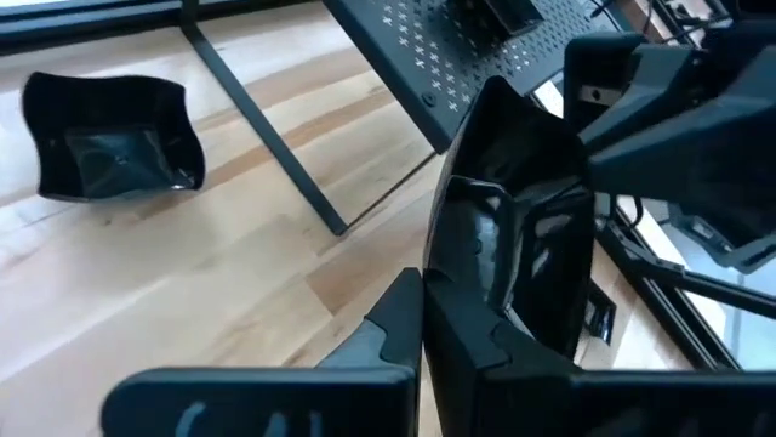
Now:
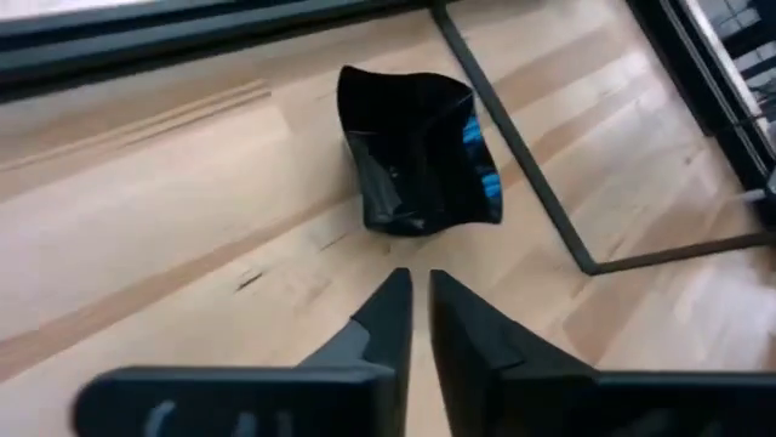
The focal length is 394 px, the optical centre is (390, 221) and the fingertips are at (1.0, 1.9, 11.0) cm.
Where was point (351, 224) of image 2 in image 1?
[61, 202]
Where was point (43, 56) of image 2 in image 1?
out of view
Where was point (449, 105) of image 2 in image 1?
[161, 100]
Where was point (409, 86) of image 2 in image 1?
[115, 87]
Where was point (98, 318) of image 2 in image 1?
out of view
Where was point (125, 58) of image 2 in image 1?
out of view
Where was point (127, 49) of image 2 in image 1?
out of view
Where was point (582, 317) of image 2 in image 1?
[328, 272]
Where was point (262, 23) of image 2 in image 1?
out of view
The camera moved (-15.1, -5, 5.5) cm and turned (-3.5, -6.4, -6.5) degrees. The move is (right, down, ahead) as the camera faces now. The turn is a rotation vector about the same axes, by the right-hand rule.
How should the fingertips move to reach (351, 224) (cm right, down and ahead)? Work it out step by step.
Match in image 1: (61, 202)
Lens distortion: small
With the camera's turn undone = (61, 202) rotated by (3.5, 6.4, 6.5) degrees = (133, 148)
Disparity in x = 133 - 351 = -218 px
Pixels from centre = 133 - 390 = -257 px
Depth = (focal length * move right - pixels from centre * move ahead) / disparity = (394 * (-15.1) - (-257) * 5.5) / (-218) = (-5949.4 - (-1413.5)) / (-218) = -4535.9 / (-218) = 20.8 cm
Right of the camera = (x - centre x) * depth / focal length = (351 - 390) * 20.8 / 394 = -2.1 cm
Down from the camera = (y - centre y) * depth / focal length = (224 - 221) * 20.8 / 394 = 0.2 cm
Offset = (right, down, depth) - fingertips = (-2.1, 0.2, 20.8) - (1.0, 1.9, 11.0) = (-3.1, -1.7, 9.8) cm
Between the fingers? no
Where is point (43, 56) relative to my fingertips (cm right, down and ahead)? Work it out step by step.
Match in image 1: out of view, so can't triangulate
Estimated depth ~ 15.5 cm
Right of the camera ~ -13.9 cm
Down from the camera ~ -6.6 cm
Offset = (right, down, depth) - fingertips = (-13.9, -6.6, 15.5) - (1.0, 1.9, 11.0) = (-14.9, -8.5, 4.5) cm
Between the fingers? no
